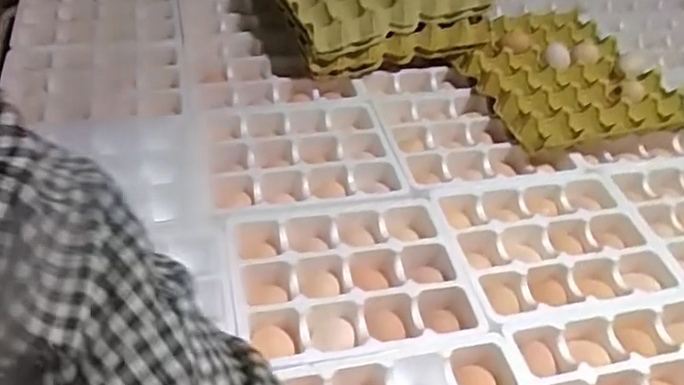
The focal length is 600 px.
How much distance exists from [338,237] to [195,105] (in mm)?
291

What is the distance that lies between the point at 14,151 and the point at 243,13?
2.600 ft

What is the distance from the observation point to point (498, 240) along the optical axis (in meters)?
0.68

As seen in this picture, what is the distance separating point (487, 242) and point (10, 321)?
548 millimetres

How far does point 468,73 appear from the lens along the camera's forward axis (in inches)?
33.88

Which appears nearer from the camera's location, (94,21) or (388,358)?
(388,358)

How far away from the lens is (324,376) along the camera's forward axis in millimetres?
543

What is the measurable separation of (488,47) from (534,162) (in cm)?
20.5

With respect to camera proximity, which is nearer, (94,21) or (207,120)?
(207,120)

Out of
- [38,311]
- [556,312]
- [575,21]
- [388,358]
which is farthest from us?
[575,21]

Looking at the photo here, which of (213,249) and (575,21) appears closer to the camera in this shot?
(213,249)

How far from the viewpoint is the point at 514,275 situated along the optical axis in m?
0.66

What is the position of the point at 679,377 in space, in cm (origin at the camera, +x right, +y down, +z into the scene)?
(33.4, 18.3, 61.9)

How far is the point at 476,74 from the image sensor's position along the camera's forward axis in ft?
2.82

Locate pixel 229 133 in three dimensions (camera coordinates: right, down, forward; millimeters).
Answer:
(-143, -75, 753)

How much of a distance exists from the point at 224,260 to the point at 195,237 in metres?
0.04

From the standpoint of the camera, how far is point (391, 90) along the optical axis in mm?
864

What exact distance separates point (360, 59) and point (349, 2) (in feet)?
0.26

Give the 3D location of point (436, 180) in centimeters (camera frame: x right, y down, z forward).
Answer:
(11.4, -1.5, 73.3)

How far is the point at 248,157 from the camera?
730mm

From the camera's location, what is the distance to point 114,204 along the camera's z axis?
253 mm

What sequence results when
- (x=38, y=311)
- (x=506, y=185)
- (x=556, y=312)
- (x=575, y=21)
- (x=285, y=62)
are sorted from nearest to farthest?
1. (x=38, y=311)
2. (x=556, y=312)
3. (x=506, y=185)
4. (x=285, y=62)
5. (x=575, y=21)

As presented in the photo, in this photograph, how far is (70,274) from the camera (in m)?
0.23
